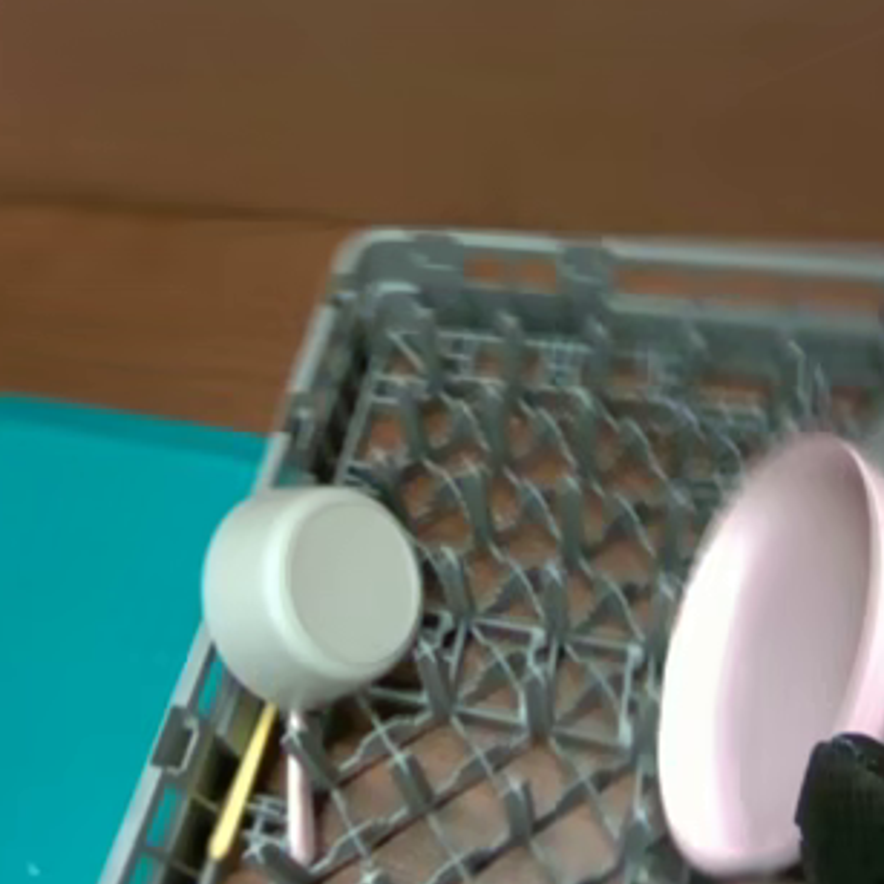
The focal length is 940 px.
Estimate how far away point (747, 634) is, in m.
0.461
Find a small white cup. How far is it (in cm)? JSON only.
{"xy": [309, 560], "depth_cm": 45.3}
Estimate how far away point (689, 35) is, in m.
0.561
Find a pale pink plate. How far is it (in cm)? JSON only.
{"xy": [790, 655], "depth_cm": 42.6}
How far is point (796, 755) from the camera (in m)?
0.390
